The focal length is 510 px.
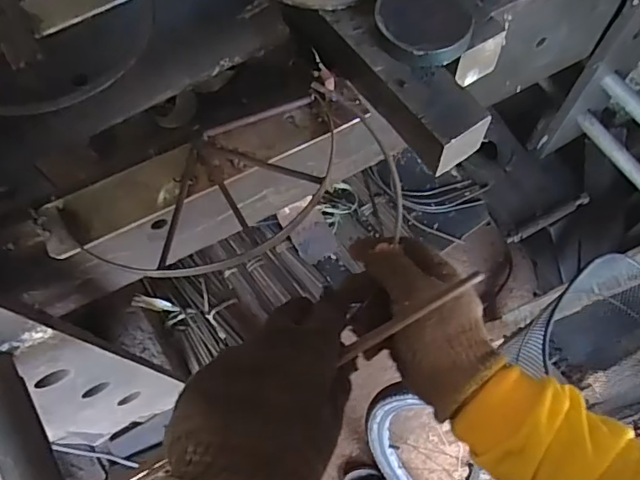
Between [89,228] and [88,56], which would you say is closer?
[89,228]

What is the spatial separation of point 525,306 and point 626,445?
3.097 ft

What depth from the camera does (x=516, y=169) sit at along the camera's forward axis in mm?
1038

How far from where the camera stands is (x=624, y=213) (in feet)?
3.550

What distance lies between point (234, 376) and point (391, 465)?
3.150 feet

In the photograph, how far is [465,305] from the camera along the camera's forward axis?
352 millimetres

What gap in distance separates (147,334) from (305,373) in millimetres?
681

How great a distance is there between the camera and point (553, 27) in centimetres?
57.4

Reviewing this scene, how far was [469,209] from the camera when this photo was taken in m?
1.019

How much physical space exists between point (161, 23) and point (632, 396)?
2.793ft

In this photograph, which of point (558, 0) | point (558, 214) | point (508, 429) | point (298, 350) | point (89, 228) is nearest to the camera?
point (298, 350)

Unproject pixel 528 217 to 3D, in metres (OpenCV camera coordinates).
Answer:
(0.432, -0.047, 1.027)

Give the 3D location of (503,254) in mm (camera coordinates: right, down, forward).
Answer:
(500, 39, 1357)

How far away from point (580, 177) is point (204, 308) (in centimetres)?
87.4

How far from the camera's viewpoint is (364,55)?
1.370ft

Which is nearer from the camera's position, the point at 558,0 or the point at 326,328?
the point at 326,328

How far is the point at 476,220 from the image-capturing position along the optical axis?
102.9 centimetres

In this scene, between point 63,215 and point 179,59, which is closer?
point 63,215

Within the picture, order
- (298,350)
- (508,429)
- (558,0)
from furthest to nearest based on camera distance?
1. (558,0)
2. (508,429)
3. (298,350)

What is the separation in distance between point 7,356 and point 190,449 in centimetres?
23.6

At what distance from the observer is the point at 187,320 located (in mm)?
944

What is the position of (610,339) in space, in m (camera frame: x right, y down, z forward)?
(0.490, 0.167, 0.827)

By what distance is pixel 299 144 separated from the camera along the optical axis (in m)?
0.437
